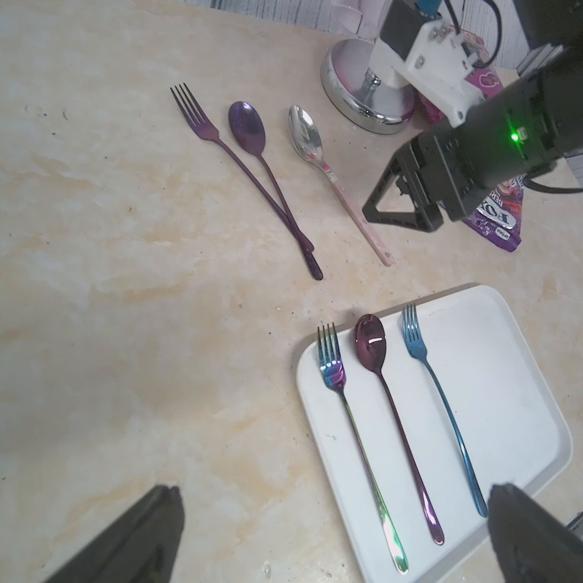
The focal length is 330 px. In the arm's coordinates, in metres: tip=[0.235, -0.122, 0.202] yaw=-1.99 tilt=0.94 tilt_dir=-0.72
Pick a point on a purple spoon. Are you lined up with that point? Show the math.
Purple spoon: pixel (248, 129)
Spot straight below the gripper: (232, 467)
Gap right in the picture ≈ -0.016 m, after correcting for the viewing angle (in raw pixels, the point is right of the landing spot)
Gap up in the picture ≈ 0.305 m
Picture right, in the arm's axes = (cos(yaw), sin(yaw)) = (cos(-1.99), sin(-1.99)) = (-0.407, -0.913)
Picture up, in the arm's axes = (-sin(yaw), cos(yaw)) = (0.913, -0.407)
Move = gap right * picture right + gap up * picture up = -0.016 * (-0.407, -0.913) + 0.305 * (0.913, -0.407) = (0.285, -0.110) m
New position = tip + move = (0.235, -0.122) + (0.285, -0.110) = (0.520, -0.232) m
Length of the move = sqrt(0.285^2 + (-0.110)^2) = 0.305 m
Lined up (within 0.02 m)? 0.305 >= 0.02, so no
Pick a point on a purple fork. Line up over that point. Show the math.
Purple fork: pixel (205, 132)
Spot straight below the gripper: (232, 467)
Gap right in the picture ≈ -0.059 m
Gap up in the picture ≈ 0.294 m
Picture right, in the arm's axes = (cos(yaw), sin(yaw)) = (cos(-1.99), sin(-1.99)) = (-0.407, -0.913)
Picture up, in the arm's axes = (-sin(yaw), cos(yaw)) = (0.913, -0.407)
Move = gap right * picture right + gap up * picture up = -0.059 * (-0.407, -0.913) + 0.294 * (0.913, -0.407) = (0.292, -0.066) m
New position = tip + move = (0.235, -0.122) + (0.292, -0.066) = (0.527, -0.188) m
Length of the move = sqrt(0.292^2 + (-0.066)^2) = 0.299 m
Lined up before moving (within 0.02 m)? 0.299 >= 0.02, so no
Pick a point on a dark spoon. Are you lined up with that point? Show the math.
Dark spoon: pixel (370, 346)
Spot straight below the gripper: (232, 467)
Gap right in the picture ≈ 0.119 m
Gap up in the picture ≈ 0.097 m
Picture right, in the arm's axes = (cos(yaw), sin(yaw)) = (cos(-1.99), sin(-1.99)) = (-0.407, -0.913)
Picture up, in the arm's axes = (-sin(yaw), cos(yaw)) = (0.913, -0.407)
Move = gap right * picture right + gap up * picture up = 0.119 * (-0.407, -0.913) + 0.097 * (0.913, -0.407) = (0.040, -0.148) m
New position = tip + move = (0.235, -0.122) + (0.040, -0.148) = (0.275, -0.270) m
Length of the move = sqrt(0.040^2 + (-0.148)^2) = 0.153 m
Lined up (within 0.02 m)? 0.153 >= 0.02, so no
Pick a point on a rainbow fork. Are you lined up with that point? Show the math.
Rainbow fork: pixel (334, 372)
Spot straight below the gripper: (232, 467)
Gap right in the picture ≈ 0.083 m
Gap up in the picture ≈ 0.071 m
Picture right, in the arm's axes = (cos(yaw), sin(yaw)) = (cos(-1.99), sin(-1.99)) = (-0.407, -0.913)
Picture up, in the arm's axes = (-sin(yaw), cos(yaw)) = (0.913, -0.407)
Move = gap right * picture right + gap up * picture up = 0.083 * (-0.407, -0.913) + 0.071 * (0.913, -0.407) = (0.031, -0.105) m
New position = tip + move = (0.235, -0.122) + (0.031, -0.105) = (0.266, -0.227) m
Length of the move = sqrt(0.031^2 + (-0.105)^2) = 0.109 m
Lined up (within 0.02 m)? 0.109 >= 0.02, so no
